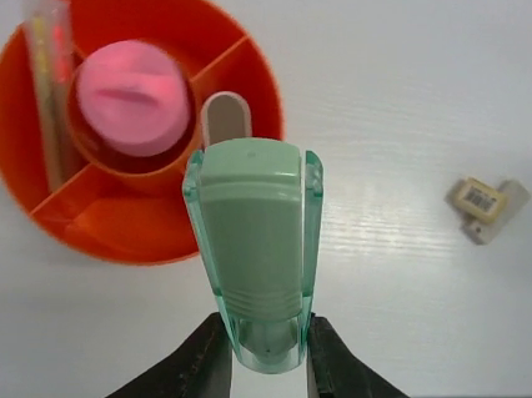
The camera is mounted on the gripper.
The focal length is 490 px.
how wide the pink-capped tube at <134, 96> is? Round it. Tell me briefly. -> About 5 centimetres across.
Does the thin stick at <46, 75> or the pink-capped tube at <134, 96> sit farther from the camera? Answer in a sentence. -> I think the thin stick.
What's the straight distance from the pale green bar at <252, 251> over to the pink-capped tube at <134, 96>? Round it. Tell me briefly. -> ~12 centimetres
